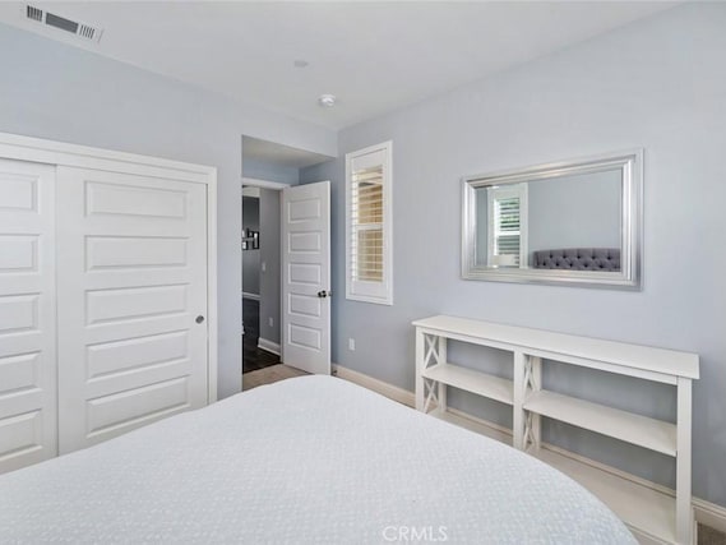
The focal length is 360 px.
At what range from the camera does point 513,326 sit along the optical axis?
2.49 m

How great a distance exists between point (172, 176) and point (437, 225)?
6.56 ft

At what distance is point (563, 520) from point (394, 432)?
514mm

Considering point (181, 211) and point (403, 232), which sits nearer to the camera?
point (181, 211)

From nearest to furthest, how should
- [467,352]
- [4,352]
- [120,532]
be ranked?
[120,532], [4,352], [467,352]

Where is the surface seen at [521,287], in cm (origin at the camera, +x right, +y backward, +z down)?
(105, -246, 10)

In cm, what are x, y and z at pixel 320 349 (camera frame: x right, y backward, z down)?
(-45, -371, 80)

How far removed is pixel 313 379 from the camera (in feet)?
5.62

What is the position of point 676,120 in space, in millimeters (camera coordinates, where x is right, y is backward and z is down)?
(1580, -1900, -767)

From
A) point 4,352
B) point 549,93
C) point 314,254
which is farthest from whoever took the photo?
point 314,254

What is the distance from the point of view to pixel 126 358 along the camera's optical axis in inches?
91.0

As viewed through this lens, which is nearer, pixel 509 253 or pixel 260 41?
pixel 260 41

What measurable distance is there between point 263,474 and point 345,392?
61 centimetres

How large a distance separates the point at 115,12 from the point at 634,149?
9.36 ft

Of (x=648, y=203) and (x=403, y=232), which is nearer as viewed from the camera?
(x=648, y=203)

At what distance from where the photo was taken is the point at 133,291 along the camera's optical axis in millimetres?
2325

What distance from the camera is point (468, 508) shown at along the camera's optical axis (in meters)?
0.90

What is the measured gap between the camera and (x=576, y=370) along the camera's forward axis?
2.23 meters

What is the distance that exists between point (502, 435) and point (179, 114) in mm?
3236

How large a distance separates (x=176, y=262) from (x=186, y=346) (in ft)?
2.05

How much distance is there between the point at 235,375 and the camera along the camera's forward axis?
291 cm

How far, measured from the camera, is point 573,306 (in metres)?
2.24

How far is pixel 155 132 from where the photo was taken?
7.96ft
